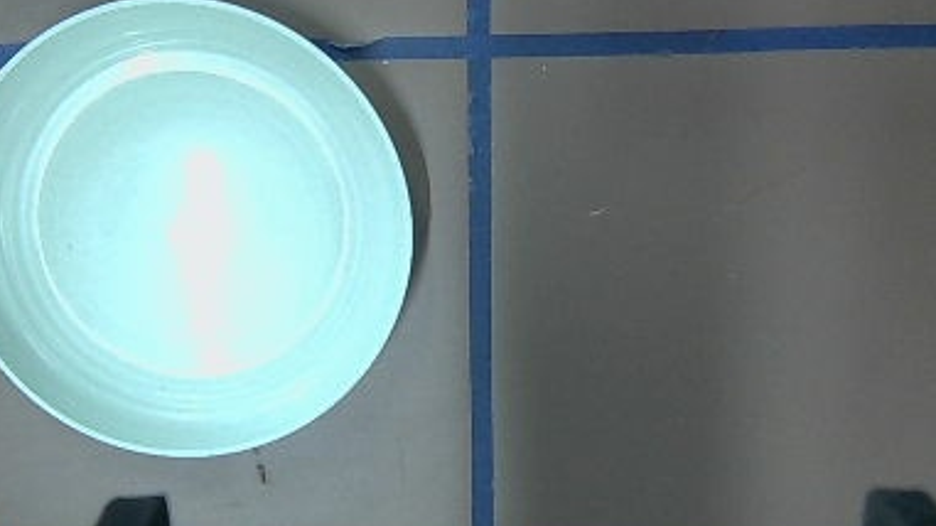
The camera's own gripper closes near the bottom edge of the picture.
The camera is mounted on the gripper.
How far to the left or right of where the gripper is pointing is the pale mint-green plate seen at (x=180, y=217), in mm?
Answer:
left 129 mm
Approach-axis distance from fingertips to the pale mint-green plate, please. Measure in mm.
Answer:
roughly 342 mm
